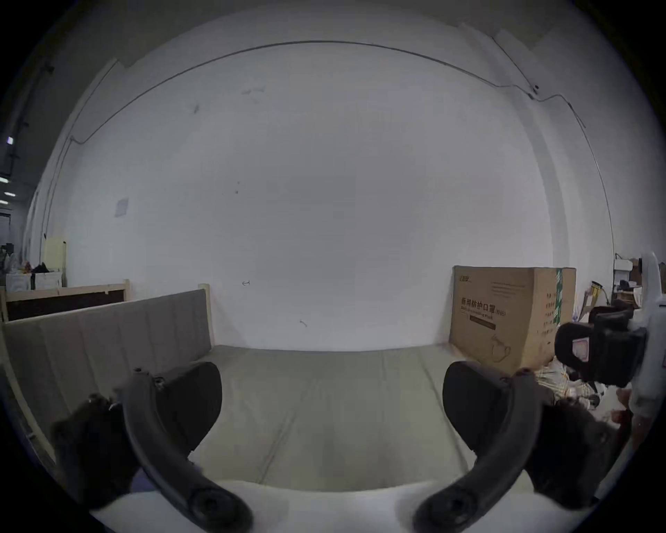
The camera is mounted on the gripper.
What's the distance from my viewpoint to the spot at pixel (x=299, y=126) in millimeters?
1043
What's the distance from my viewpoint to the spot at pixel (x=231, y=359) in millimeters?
857
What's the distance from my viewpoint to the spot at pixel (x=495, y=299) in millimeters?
708
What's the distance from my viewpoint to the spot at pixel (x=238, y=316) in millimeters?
1054
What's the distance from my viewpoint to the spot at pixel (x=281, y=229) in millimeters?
1053
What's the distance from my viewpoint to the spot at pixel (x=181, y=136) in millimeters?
1031
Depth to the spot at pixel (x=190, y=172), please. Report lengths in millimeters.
1040
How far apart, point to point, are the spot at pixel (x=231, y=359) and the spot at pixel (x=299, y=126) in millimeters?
1426
